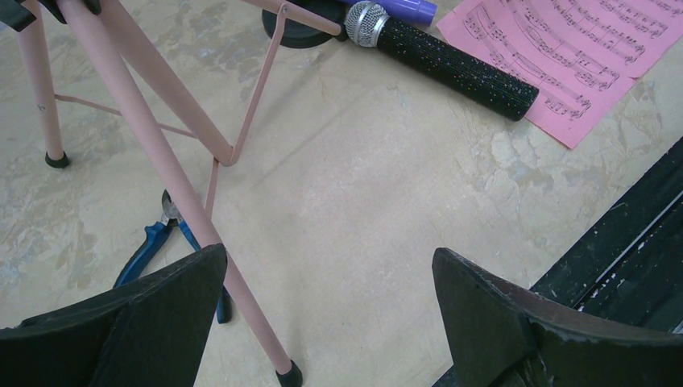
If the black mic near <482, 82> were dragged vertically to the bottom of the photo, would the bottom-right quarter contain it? Yes.
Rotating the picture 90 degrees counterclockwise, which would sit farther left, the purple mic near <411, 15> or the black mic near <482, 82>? The purple mic.
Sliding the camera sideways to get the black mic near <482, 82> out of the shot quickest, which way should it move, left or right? Left.
